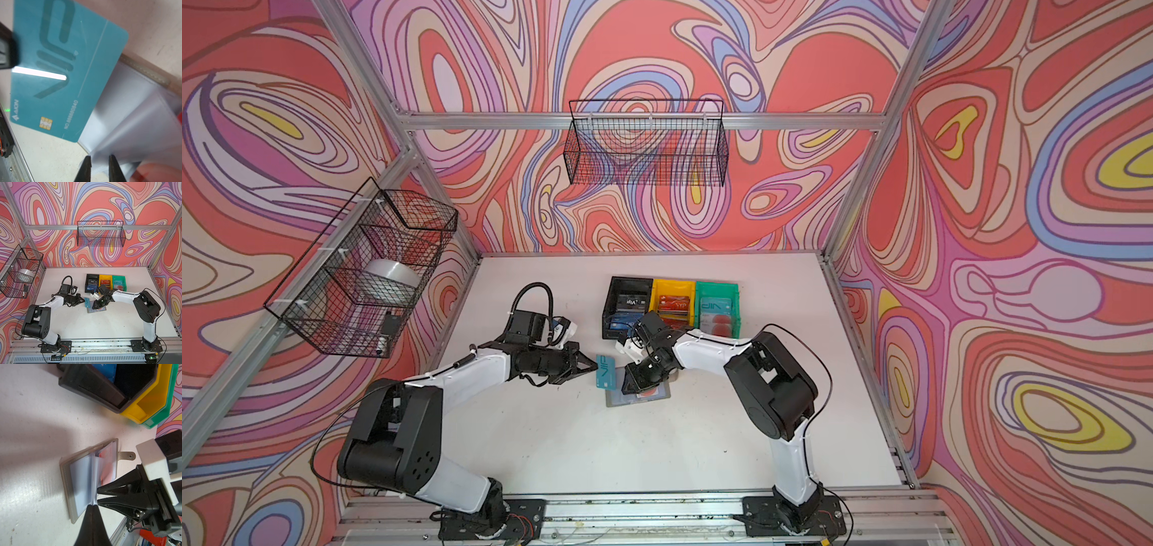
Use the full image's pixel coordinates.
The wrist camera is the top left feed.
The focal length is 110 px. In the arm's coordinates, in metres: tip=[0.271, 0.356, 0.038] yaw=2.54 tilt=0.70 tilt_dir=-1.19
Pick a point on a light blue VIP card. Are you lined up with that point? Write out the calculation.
Light blue VIP card: pixel (63, 74)
Going straight down, the gripper lands at: (105, 155)
Offset right in the picture ~ -0.005 m
Offset up in the picture ~ 0.066 m
Picture right, in the arm's axes = (cos(yaw), sin(yaw)) = (cos(2.54), sin(2.54)) = (-0.824, 0.566)
Picture up, in the arm's axes = (-sin(yaw), cos(yaw)) = (-0.566, -0.824)
Move = offset right * picture right + offset up * picture up = -0.005 * (-0.824, 0.566) + 0.066 * (-0.566, -0.824) = (-0.033, -0.057) m
Goal = tip + move = (0.271, 0.356) + (-0.033, -0.057) = (0.238, 0.299) m
Length of the move = sqrt((-0.033)**2 + (-0.057)**2) = 0.066 m
Lined up (within 0.02 m)? 0.066 >= 0.02, so no
